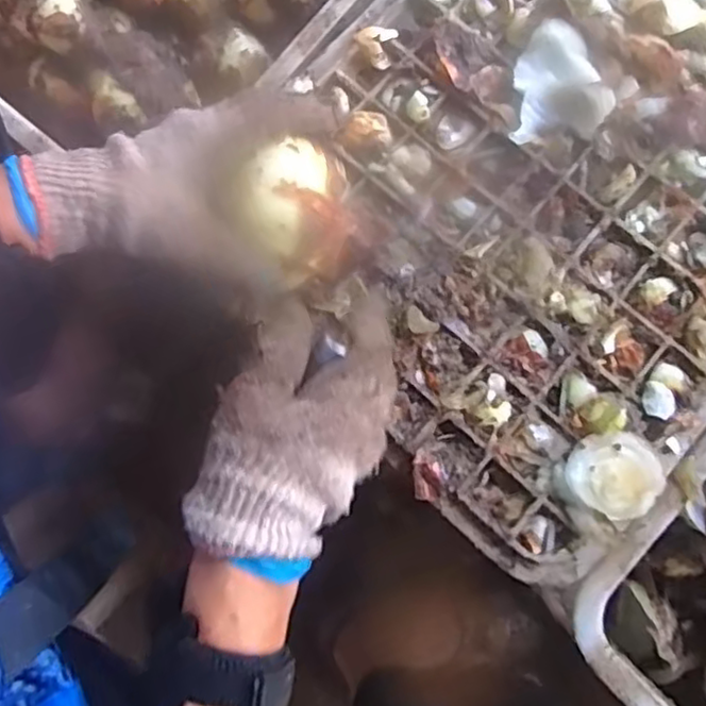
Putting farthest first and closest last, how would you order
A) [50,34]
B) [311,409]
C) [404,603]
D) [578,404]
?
[404,603], [50,34], [578,404], [311,409]

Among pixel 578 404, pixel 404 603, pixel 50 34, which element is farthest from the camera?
pixel 404 603

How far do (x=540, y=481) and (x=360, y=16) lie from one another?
33.3 centimetres

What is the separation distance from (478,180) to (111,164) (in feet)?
0.790

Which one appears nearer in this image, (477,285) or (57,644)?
(57,644)

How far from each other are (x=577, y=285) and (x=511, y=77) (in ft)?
0.487

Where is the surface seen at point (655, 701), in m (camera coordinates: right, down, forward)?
(0.180, 0.203, 0.445)

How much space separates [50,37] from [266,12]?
0.611 feet

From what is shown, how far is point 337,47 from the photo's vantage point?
0.453 metres

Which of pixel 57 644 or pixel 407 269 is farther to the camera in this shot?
pixel 407 269

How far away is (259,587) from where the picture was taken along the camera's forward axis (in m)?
0.314

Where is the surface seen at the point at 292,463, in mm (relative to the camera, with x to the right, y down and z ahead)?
(-27, 47, 315)

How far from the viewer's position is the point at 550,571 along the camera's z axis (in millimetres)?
426

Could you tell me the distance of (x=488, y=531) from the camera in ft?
1.407

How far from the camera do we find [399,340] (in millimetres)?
435

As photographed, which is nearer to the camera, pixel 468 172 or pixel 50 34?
pixel 468 172

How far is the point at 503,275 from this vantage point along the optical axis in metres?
0.441

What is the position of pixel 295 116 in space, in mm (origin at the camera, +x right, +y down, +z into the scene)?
(-31, -129, 352)

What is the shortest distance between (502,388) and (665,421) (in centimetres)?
9.8

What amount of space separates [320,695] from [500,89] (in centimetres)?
52.5

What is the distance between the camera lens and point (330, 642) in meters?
0.664

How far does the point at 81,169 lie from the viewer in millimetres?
319

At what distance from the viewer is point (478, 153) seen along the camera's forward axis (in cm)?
44.7
